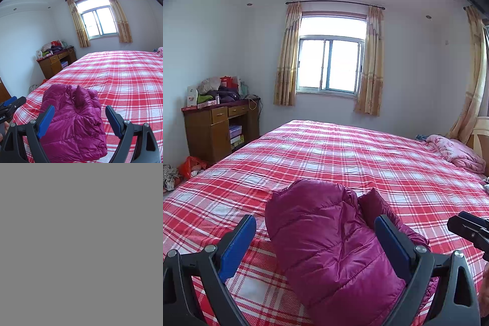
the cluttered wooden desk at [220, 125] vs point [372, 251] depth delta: 4.1 ft
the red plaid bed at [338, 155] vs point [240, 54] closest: the red plaid bed at [338, 155]
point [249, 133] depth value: 7.0 ft
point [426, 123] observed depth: 6.7 ft
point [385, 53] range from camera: 5.8 ft
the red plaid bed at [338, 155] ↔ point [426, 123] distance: 7.2 ft
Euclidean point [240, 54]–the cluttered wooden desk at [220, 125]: 5.1 ft
